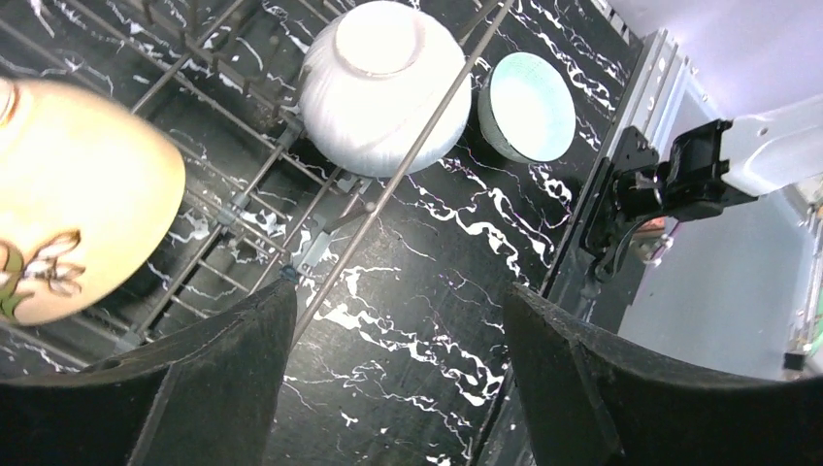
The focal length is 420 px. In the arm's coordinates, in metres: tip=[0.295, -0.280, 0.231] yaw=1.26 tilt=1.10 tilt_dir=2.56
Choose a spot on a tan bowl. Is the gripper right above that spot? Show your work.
Tan bowl: pixel (92, 170)
Where the gripper would land: (276, 294)
Error right in the image ~ -0.106 m
Error up in the image ~ 0.048 m
Image right, in the arm's axes = (cos(yaw), sin(yaw)) = (cos(1.26), sin(1.26)) = (0.306, 0.952)
Image up, in the arm's axes = (-sin(yaw), cos(yaw)) = (-0.952, 0.306)
Move = error right * image right + error up * image up = -0.106 * (0.306, 0.952) + 0.048 * (-0.952, 0.306) = (-0.078, -0.086) m
Target = tip + move = (0.295, -0.280) + (-0.078, -0.086) = (0.217, -0.366) m
Length of the move = sqrt((-0.078)**2 + (-0.086)**2) = 0.116 m
Lined up (within 0.02 m)? 0.116 >= 0.02, so no
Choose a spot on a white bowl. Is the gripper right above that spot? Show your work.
White bowl: pixel (524, 101)
Where the gripper would land: (276, 294)
Error right in the image ~ 0.237 m
Error up in the image ~ 0.204 m
Image right, in the arm's axes = (cos(yaw), sin(yaw)) = (cos(1.26), sin(1.26)) = (0.306, 0.952)
Image up, in the arm's axes = (-sin(yaw), cos(yaw)) = (-0.952, 0.306)
Move = error right * image right + error up * image up = 0.237 * (0.306, 0.952) + 0.204 * (-0.952, 0.306) = (-0.122, 0.288) m
Target = tip + move = (0.295, -0.280) + (-0.122, 0.288) = (0.173, 0.008) m
Length of the move = sqrt((-0.122)**2 + 0.288**2) = 0.313 m
Lined up (within 0.02 m)? 0.313 >= 0.02, so no
